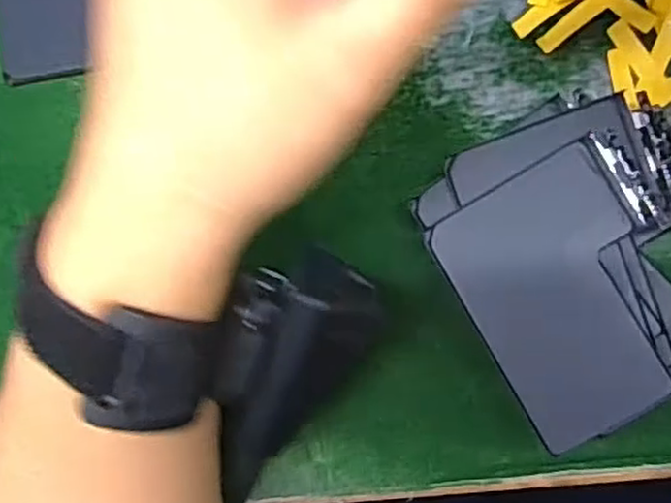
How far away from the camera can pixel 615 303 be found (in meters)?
0.22

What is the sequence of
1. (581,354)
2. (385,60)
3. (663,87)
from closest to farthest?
(385,60) < (581,354) < (663,87)

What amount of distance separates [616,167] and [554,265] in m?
0.04

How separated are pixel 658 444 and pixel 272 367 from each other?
14.3cm

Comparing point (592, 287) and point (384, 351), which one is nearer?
point (592, 287)

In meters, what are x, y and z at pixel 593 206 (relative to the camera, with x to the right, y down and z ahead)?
(0.085, -0.015, 0.225)

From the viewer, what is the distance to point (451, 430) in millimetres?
257

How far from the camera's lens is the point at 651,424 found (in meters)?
0.24

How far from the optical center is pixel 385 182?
270 mm

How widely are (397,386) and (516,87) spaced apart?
0.12m

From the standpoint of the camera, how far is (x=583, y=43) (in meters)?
0.26

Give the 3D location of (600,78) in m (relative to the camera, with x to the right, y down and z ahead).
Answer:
(0.097, -0.062, 0.253)

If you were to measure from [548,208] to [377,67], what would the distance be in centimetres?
9.4

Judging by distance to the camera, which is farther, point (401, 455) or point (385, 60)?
point (401, 455)

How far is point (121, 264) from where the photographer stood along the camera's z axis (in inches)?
6.89

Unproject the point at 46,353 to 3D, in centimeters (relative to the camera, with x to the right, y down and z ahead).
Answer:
(-7.4, 2.7, 18.9)

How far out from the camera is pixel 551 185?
22.9 cm

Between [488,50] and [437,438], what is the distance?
0.480 feet

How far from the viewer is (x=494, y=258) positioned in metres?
0.23

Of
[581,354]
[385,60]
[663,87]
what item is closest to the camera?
[385,60]

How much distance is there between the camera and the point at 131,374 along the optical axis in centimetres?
18.5

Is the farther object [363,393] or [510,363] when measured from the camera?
[363,393]

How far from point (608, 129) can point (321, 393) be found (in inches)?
5.05
